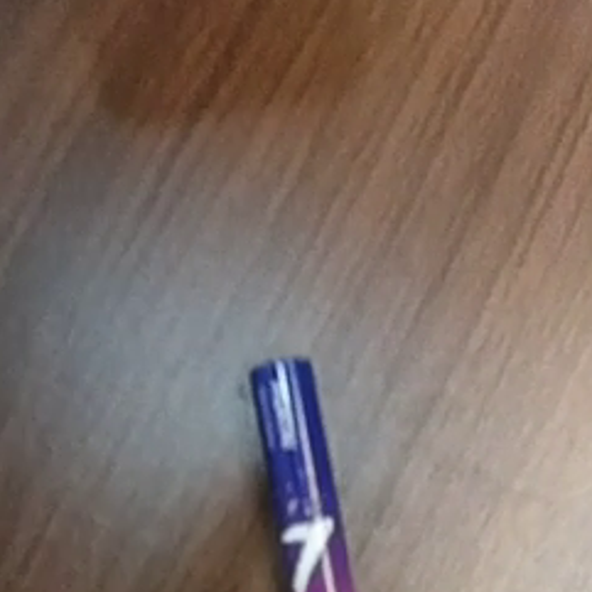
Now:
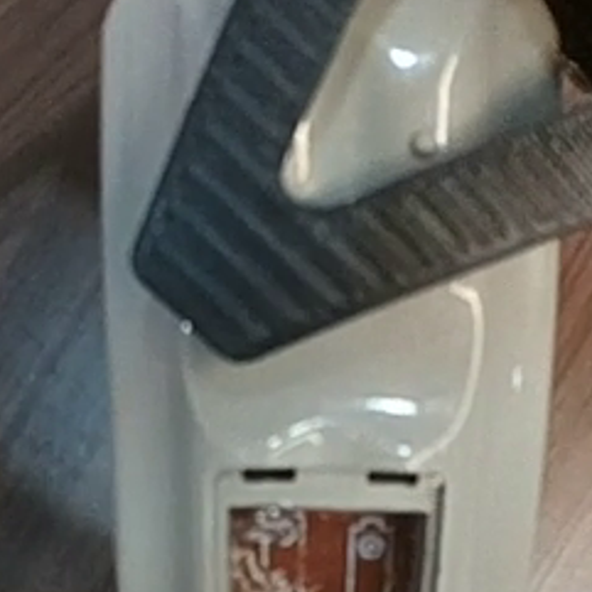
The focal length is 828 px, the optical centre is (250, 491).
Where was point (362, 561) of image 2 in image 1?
moved
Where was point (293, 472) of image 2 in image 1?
out of view
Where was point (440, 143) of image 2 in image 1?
out of view
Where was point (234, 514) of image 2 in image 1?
moved
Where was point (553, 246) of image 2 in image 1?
moved
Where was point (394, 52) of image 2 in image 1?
out of view
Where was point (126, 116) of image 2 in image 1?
out of view
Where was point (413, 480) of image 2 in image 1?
moved
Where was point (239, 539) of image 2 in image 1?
moved
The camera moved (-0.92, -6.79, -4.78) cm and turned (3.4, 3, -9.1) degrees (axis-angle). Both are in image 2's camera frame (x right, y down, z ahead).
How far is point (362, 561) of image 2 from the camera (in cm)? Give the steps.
Match in image 1: it moved, so can't triangulate
Depth by eye ≈ 8.9 cm
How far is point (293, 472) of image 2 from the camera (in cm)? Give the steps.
Match in image 1: out of view, so can't triangulate
Depth by eye ≈ 8.3 cm
